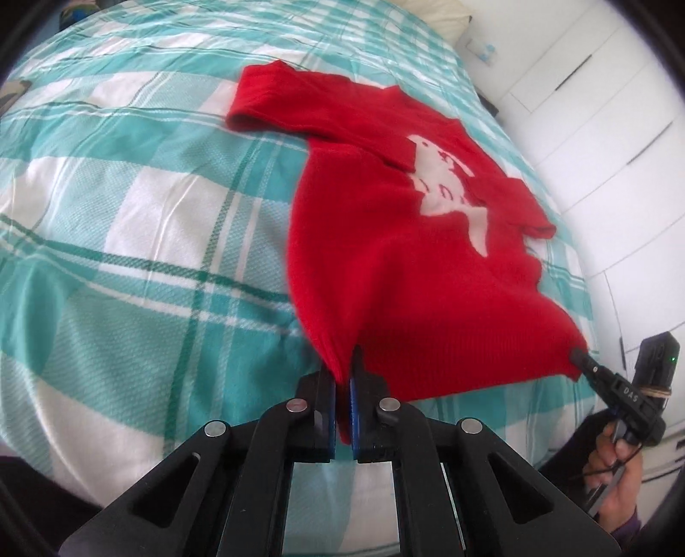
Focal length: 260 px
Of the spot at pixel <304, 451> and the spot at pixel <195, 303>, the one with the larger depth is the spot at pixel <195, 303>.
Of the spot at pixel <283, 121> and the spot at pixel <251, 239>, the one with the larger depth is the spot at pixel <283, 121>.
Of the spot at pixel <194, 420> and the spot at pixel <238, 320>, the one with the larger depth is the spot at pixel <238, 320>.
